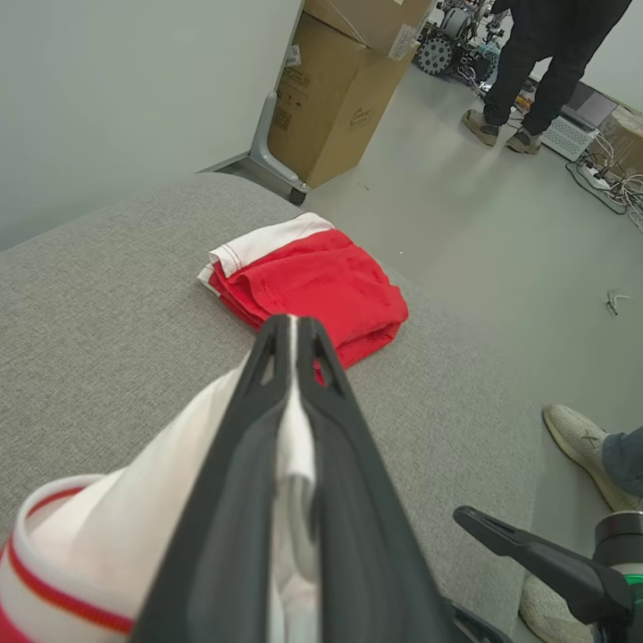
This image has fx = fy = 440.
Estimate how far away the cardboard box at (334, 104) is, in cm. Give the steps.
True size ≈ 36.1 cm
Opposite edges: (309, 184), (354, 41)
Size in pixels = √((354 − 309)² + (184 − 41)²) = 150 px
Distance from the camera = focal length × true size ÷ size in pixels = 440 × 36.1 ÷ 150 = 105.9 cm
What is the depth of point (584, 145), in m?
2.414
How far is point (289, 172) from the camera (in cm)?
119.3
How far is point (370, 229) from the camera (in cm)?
124.2
